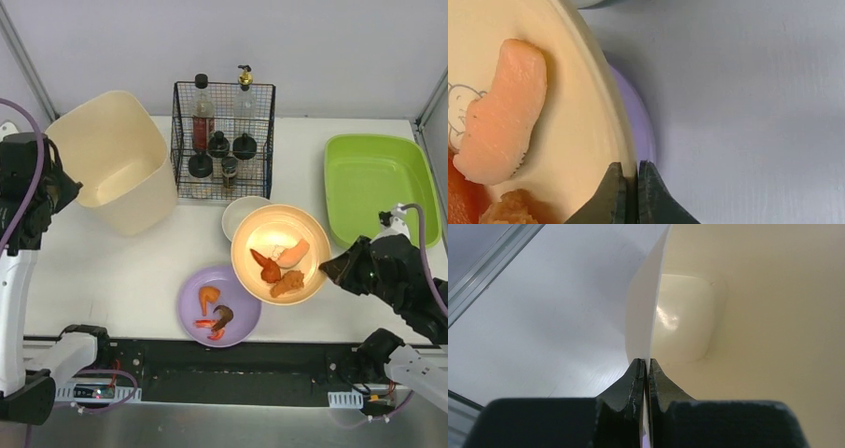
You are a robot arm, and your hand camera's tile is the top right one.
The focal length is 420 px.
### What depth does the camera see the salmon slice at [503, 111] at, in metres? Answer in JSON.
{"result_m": 0.163}

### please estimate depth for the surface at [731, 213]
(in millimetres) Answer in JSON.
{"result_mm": 343}

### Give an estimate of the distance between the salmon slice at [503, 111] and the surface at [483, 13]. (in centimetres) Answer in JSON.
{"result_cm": 3.8}

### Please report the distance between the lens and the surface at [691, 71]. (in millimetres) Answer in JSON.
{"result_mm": 354}

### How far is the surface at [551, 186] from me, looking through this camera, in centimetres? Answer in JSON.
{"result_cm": 17.1}

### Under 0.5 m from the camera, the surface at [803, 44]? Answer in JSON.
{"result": true}

